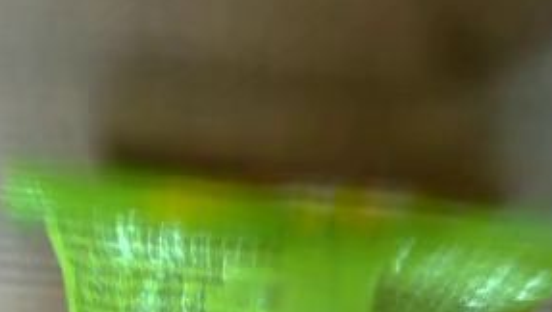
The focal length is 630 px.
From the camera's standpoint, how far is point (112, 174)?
0.531 ft

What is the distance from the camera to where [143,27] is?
0.497ft

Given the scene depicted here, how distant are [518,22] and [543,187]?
1.91 inches

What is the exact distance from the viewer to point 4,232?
165mm

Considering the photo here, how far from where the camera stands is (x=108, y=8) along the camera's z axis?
0.150 m

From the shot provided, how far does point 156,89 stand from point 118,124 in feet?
0.043

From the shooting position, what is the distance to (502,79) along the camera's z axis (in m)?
0.163

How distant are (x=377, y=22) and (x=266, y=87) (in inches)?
1.25

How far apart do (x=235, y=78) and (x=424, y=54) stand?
0.157 feet

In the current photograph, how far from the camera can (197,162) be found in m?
0.163

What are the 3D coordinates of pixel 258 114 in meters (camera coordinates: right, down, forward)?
(-0.004, -0.010, 0.160)

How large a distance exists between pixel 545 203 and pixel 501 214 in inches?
0.54

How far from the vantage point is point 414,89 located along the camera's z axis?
161 mm

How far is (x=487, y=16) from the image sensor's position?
15.7cm

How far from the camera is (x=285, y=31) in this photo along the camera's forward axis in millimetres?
154

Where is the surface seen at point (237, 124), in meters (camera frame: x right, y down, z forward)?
(-0.009, -0.008, 0.161)

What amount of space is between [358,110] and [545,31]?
0.173ft

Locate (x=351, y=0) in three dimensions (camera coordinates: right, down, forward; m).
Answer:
(0.018, -0.037, 0.153)
